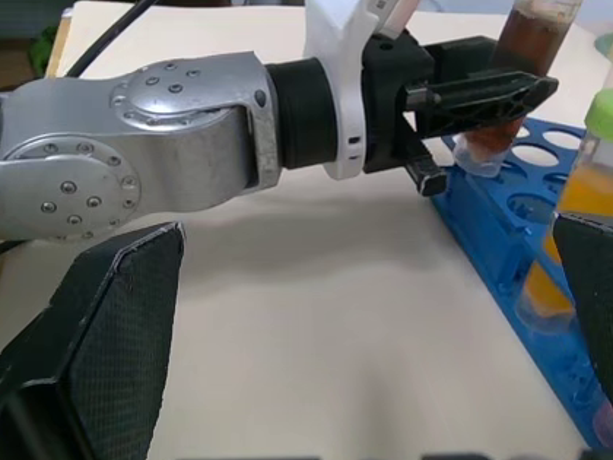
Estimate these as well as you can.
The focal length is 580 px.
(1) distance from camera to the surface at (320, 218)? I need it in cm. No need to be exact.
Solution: 32 cm
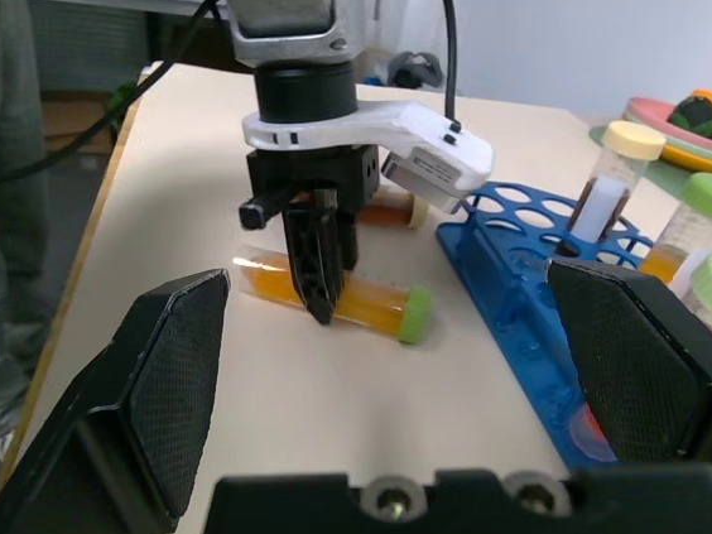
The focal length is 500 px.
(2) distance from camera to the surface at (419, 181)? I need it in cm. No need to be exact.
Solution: 23 cm
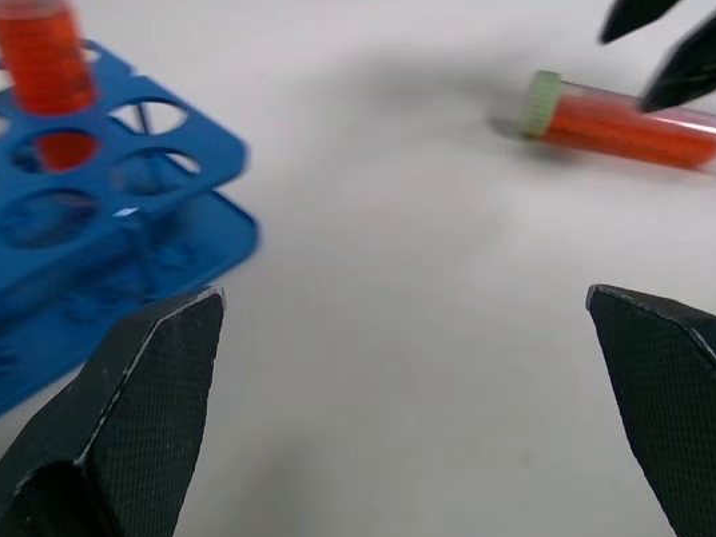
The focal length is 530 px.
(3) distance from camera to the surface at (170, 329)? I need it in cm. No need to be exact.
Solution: 8 cm
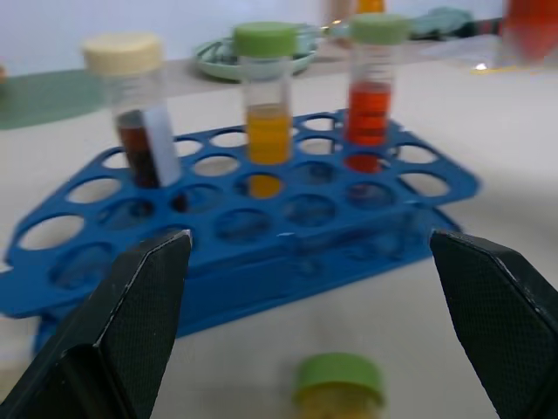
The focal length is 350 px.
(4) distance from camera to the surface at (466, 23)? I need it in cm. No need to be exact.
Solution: 64 cm
